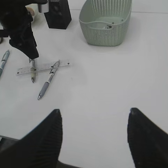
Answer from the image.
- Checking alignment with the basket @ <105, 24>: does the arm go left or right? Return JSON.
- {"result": "right"}
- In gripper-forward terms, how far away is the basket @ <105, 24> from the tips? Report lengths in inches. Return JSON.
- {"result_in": 17.3}
